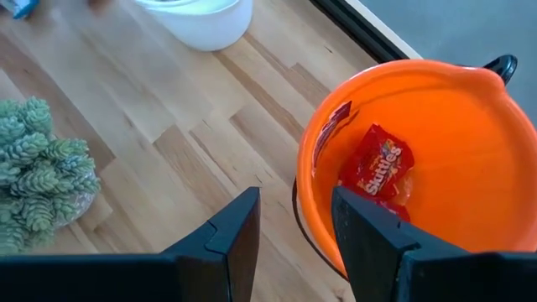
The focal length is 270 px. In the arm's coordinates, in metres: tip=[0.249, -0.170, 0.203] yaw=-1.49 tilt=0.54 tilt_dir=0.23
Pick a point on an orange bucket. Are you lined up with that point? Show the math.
Orange bucket: at (470, 126)
Spot straight below the gripper: (300, 198)
Error right in the image ≈ 0.137 m
Error up in the image ≈ 0.057 m
Image right, in the arm's axes = (cos(yaw), sin(yaw)) = (cos(-1.49), sin(-1.49)) = (0.081, -0.997)
Image up, in the arm's axes = (-sin(yaw), cos(yaw)) = (0.997, 0.081)
Move = error right × image right + error up × image up = 0.137 × (0.081, -0.997) + 0.057 × (0.997, 0.081) = (0.068, -0.132) m
Target = tip + move = (0.249, -0.170) + (0.068, -0.132) = (0.317, -0.302) m
Distance to move = √(0.068² + (-0.132)²) = 0.148 m
Lined up (within 0.02 m)? 0.148 ≥ 0.02, so no
